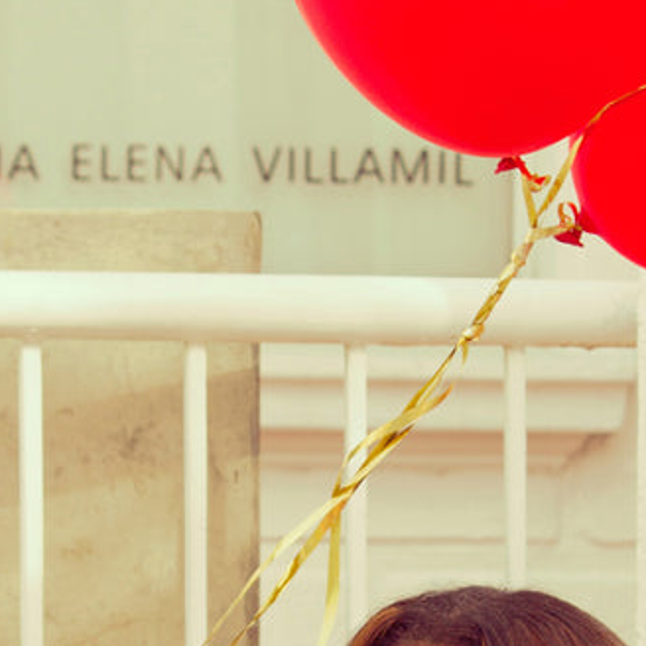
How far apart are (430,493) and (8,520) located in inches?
168

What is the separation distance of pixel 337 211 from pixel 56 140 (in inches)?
23.5

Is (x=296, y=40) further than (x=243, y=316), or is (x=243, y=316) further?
(x=296, y=40)

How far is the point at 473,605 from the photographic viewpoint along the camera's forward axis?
3710 mm

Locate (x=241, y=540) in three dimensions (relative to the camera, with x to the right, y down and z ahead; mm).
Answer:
(-83, 221, 4766)

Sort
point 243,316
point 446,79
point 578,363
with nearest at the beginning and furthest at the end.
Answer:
point 446,79 → point 243,316 → point 578,363

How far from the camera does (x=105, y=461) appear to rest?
15.7 feet

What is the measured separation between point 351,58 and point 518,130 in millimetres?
125

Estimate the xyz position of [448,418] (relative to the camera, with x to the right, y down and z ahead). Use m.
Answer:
(0.24, 0.18, 8.84)

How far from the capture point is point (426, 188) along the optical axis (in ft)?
31.7

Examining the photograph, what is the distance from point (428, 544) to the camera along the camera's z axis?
8.97 m

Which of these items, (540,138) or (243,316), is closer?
(540,138)

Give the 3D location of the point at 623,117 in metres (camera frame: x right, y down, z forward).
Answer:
(0.21, -0.15, 3.30)

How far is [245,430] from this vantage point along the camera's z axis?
4.81 meters

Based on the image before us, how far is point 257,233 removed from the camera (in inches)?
191

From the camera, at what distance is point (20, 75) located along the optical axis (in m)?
9.63

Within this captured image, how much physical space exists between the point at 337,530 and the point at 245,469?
3.96ft

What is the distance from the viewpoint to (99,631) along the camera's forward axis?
4.76 m

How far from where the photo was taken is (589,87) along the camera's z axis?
3.10 meters

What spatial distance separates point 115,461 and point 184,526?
120 mm

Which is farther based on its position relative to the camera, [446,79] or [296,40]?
[296,40]

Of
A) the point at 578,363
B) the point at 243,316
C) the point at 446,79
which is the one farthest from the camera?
the point at 578,363

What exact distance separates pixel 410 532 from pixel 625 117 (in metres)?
5.67
